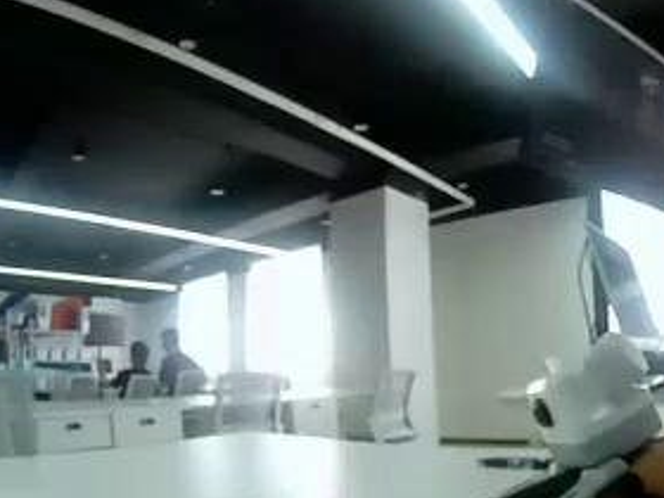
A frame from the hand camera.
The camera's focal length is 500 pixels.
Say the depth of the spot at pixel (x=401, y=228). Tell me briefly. Around 15.6 feet.
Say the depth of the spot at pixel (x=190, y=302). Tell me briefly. Around 21.5 feet.
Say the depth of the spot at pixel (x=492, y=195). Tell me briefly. Around 16.4 feet.
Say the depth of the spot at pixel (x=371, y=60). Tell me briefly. Around 10.8 feet.
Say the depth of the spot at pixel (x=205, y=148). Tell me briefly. Around 13.7 feet.
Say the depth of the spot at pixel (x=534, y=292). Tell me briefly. Around 14.7 feet.
